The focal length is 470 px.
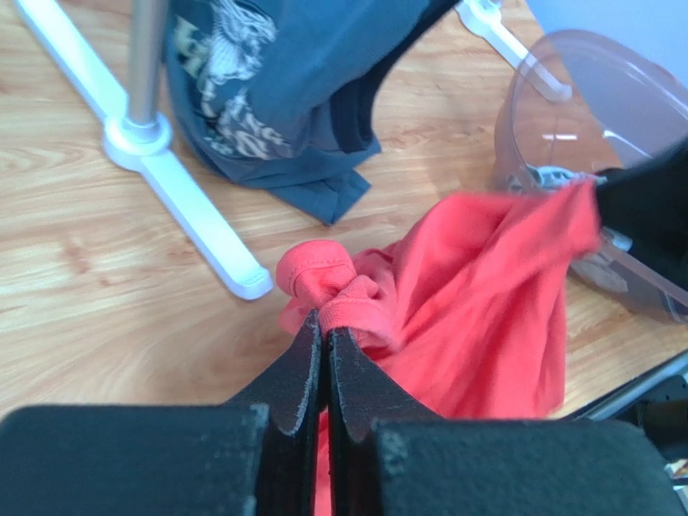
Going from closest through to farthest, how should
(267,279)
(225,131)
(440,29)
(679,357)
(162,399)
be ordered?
(225,131) → (162,399) → (267,279) → (679,357) → (440,29)

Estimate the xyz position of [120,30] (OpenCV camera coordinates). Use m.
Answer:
(-0.234, -0.237, 0.476)

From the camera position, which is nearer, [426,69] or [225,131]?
[225,131]

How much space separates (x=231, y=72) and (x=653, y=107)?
2.245ft

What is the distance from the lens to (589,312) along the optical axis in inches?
23.12

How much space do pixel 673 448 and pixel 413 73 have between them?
532 mm

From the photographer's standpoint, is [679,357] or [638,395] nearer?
[638,395]

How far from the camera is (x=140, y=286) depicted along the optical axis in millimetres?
385

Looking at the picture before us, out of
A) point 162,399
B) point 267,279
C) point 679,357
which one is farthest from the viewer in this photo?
point 679,357

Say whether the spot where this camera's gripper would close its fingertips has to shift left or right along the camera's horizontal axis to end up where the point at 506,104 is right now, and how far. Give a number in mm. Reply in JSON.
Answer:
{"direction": "right", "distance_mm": 187}

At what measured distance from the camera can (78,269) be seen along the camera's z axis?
0.371 metres

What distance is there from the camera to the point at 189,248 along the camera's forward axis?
0.415m

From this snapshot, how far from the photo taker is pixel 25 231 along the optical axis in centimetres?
36.5

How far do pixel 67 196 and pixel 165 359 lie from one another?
0.165 meters

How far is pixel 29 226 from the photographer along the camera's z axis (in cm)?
36.8

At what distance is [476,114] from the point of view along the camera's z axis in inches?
25.69

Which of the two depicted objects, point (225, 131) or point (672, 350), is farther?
point (672, 350)

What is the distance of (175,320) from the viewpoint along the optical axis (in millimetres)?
386

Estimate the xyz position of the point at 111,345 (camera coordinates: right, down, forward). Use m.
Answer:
(-0.184, 0.069, 0.358)

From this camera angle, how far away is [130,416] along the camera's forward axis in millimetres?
32

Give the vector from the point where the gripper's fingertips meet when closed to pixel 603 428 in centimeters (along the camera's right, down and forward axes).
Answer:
(2.4, -0.8, -11.6)

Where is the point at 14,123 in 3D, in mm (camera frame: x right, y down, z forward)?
(-289, -118, 395)

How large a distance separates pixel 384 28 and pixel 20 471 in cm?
22.6

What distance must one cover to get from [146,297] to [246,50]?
8.36 inches

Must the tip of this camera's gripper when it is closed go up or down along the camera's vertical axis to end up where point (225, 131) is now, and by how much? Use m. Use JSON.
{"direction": "up", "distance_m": 0.111}

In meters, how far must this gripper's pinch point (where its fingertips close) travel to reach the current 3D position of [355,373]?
0.056

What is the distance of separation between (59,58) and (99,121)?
65 mm
